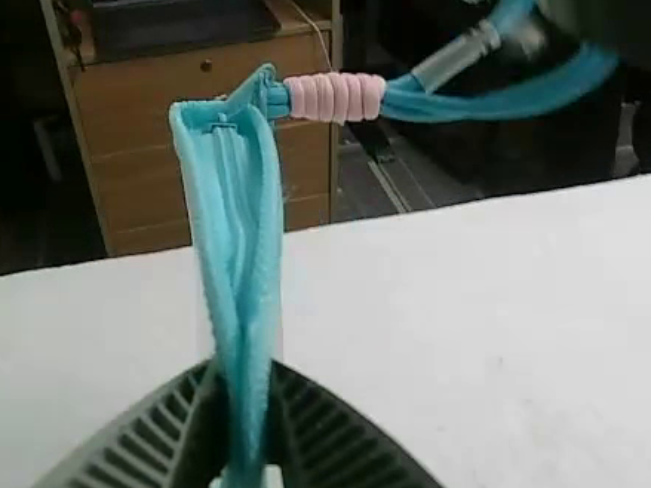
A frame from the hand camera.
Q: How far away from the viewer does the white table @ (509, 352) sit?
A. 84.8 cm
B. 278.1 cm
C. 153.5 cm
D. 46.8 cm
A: D
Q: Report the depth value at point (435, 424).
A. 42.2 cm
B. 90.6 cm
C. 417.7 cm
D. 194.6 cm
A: A
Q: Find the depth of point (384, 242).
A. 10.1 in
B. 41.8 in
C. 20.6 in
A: C
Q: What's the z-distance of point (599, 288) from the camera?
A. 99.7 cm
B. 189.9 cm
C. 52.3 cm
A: C
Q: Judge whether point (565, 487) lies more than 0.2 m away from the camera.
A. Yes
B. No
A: A
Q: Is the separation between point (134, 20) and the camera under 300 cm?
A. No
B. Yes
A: B
